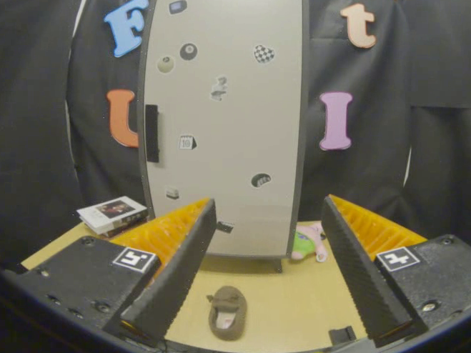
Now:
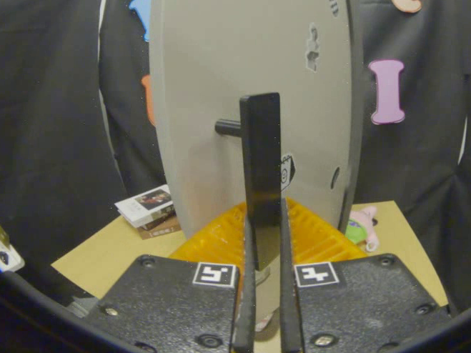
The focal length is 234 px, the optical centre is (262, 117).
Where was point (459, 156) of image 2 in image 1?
[404, 179]
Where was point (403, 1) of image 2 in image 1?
[359, 36]
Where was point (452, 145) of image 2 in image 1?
[397, 169]
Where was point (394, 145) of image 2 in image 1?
[339, 170]
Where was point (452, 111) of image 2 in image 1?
[396, 139]
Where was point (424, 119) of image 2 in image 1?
[370, 146]
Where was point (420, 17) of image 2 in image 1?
[373, 52]
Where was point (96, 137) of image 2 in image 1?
[66, 144]
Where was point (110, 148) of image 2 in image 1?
[77, 156]
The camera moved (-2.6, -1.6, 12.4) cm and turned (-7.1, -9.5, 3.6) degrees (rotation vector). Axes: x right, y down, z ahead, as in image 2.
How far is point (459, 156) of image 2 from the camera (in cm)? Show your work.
Match in image 1: (404, 179)
Lens distortion: too large to triangulate
Depth by eye: about 92.0 cm
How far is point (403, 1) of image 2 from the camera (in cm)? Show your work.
Match in image 1: (359, 36)
Lens distortion: too large to triangulate
Depth by eye: about 86.5 cm
